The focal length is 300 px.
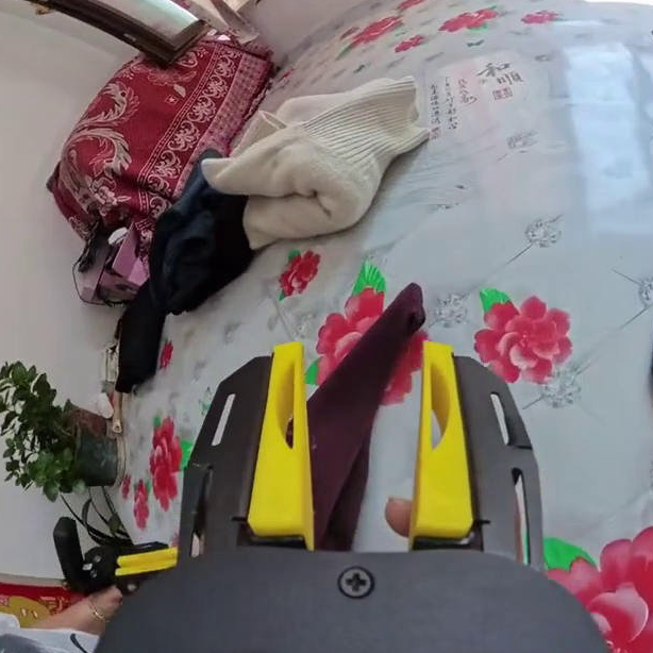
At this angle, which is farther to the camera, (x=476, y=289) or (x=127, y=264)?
(x=127, y=264)

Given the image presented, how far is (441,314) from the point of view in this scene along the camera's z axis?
0.27 meters

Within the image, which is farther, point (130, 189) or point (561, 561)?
point (130, 189)

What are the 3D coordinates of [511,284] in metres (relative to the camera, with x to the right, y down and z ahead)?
(0.164, -0.041, 0.236)

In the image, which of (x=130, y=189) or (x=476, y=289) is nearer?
(x=476, y=289)

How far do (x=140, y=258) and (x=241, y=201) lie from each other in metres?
0.61

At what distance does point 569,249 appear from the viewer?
0.21 metres

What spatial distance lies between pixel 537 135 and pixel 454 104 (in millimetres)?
161

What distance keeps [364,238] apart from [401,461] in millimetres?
272

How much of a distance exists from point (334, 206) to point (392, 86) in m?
0.20

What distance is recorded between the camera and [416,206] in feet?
1.12

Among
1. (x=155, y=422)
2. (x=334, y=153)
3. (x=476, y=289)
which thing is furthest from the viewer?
(x=155, y=422)

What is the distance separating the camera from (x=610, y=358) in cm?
16.1

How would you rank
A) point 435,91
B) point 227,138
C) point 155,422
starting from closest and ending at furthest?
point 435,91
point 155,422
point 227,138

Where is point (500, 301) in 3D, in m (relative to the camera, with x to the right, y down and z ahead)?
(0.154, -0.025, 0.238)

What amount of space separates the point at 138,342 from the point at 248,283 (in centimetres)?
43.6

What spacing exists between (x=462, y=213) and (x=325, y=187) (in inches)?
6.23

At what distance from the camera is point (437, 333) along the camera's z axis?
269 millimetres

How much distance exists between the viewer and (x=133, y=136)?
80.5 centimetres

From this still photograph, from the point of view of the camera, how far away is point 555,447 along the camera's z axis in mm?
169

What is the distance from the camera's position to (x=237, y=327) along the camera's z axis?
1.682 feet

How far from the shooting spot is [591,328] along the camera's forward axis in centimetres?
17.8

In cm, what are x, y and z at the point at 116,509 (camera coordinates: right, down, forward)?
(-72.5, 59.5, 74.5)
